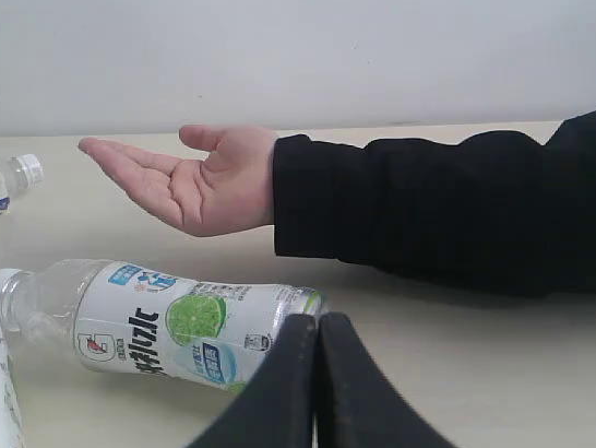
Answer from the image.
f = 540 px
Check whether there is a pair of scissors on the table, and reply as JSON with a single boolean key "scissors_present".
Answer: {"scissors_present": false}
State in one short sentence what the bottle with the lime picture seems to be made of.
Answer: It seems to be made of clear plastic.
Camera distance of the spot at 415,294?
Answer: I'd estimate 415mm.
From the camera's viewpoint, is the spot at 44,212 closer in than the spot at 274,117?
Answer: Yes
Could you figure out which of the sleeve @ 457,213 and the spot at 427,36 is farther away?
Answer: That's the spot at 427,36.
what depth is the green-lime bottle @ 157,322 at
Answer: Looks like 309mm.
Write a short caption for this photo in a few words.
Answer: Open hand reaching over a tabletop
